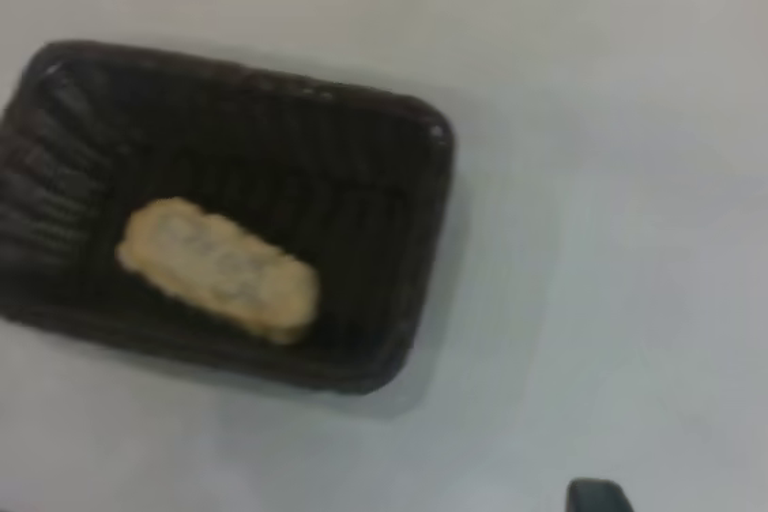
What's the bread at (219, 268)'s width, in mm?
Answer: About 63 mm.
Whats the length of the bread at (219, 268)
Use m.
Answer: About 0.152 m.
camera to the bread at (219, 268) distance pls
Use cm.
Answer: About 56.7 cm.
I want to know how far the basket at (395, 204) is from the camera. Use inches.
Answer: About 24.0 in.
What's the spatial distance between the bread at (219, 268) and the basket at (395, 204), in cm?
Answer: About 13.5 cm.
